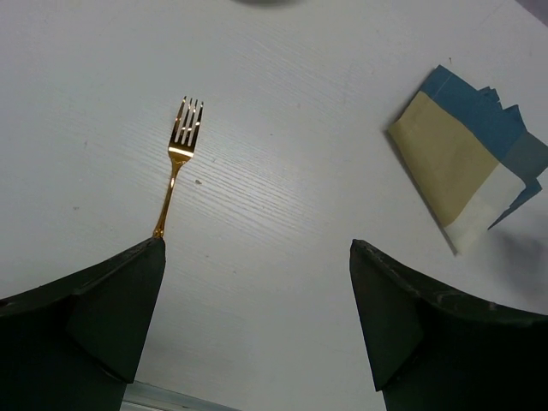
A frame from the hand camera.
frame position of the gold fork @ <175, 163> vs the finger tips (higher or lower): higher
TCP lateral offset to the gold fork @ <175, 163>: 9.2 centimeters left
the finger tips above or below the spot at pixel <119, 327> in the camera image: above
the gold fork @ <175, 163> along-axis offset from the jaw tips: 17.8 centimeters
